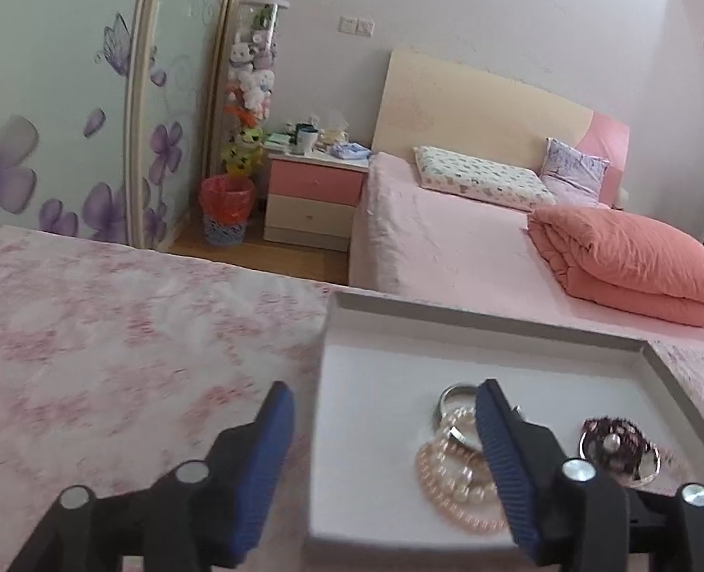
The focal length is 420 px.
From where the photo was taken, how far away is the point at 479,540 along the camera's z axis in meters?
0.198

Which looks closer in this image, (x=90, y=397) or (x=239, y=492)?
(x=239, y=492)

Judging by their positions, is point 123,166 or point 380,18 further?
point 380,18

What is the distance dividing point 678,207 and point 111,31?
10.945 feet

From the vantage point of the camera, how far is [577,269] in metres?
1.185

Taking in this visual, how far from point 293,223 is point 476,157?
3.364 ft

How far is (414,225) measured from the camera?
4.639 ft

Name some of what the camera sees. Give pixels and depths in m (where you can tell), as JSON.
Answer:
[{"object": "shallow grey tray", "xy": [496, 320], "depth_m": 0.353}, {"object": "pink floral cloth", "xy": [44, 389], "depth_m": 0.227}, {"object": "silver bangle", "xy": [452, 396]}, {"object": "pink nightstand", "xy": [312, 190], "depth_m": 1.950}, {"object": "coral quilt", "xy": [621, 259], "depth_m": 1.088}, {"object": "dark red bead string", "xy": [617, 444]}]

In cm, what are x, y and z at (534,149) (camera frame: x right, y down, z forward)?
(99.5, -76.0, 208.6)

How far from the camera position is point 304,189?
1947 mm

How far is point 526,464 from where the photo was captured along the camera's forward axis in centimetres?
7.6

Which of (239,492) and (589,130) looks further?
(589,130)

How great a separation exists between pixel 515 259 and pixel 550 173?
39.72 inches

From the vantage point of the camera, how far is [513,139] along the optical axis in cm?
206.6

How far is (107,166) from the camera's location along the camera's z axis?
1.209 meters

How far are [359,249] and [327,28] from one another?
1.237 meters

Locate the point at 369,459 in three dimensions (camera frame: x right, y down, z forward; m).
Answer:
(0.009, 0.106, 0.242)

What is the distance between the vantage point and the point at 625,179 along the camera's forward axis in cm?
222.6
